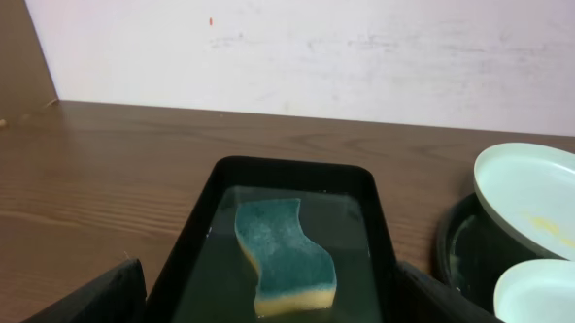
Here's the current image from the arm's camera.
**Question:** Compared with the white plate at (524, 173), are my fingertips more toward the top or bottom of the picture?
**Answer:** The fingertips are nearer the bottom of the picture than the white plate at (524, 173).

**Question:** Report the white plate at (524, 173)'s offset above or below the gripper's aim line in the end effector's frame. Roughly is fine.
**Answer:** The gripper should go 109 millimetres down.

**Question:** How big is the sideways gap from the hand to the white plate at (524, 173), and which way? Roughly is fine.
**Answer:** Maybe 324 millimetres to the right.

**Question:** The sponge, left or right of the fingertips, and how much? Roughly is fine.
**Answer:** Just about 24 millimetres to the right.

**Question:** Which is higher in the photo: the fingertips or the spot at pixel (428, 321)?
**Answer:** The fingertips are higher in the photo.

